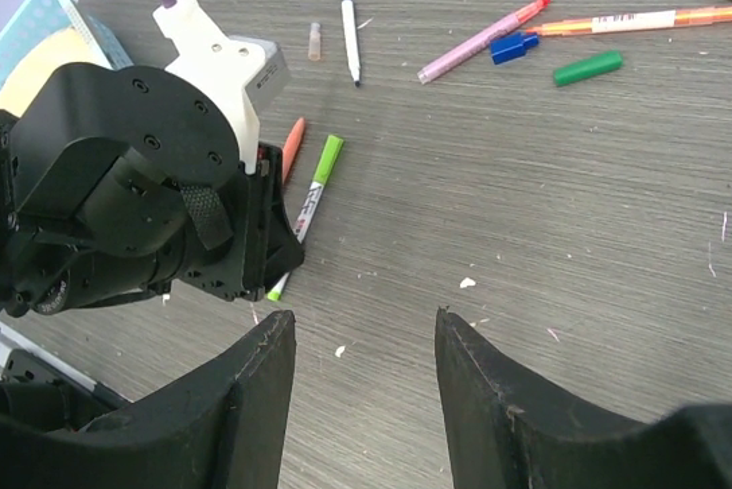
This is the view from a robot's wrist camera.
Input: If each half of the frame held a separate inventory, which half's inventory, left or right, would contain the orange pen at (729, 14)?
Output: Right
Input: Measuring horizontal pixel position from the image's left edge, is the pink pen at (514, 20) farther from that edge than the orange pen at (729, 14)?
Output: No
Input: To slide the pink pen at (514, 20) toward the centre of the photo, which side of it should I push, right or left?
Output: Right
